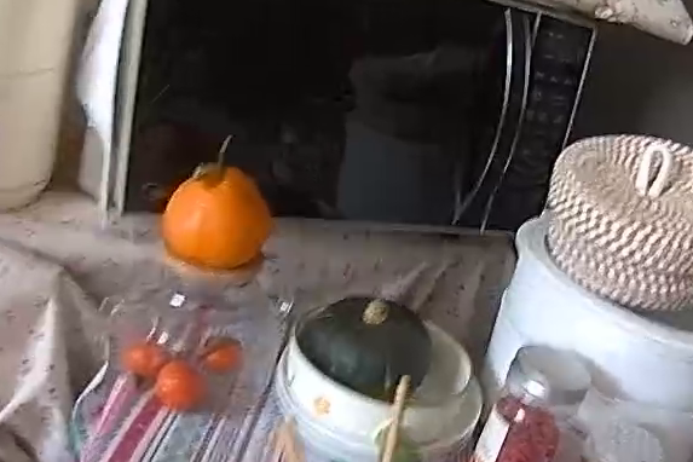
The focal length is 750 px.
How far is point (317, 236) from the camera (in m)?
0.73
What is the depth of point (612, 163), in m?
0.56
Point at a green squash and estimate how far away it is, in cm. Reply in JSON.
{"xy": [370, 342], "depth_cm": 57.9}
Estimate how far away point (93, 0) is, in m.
0.67
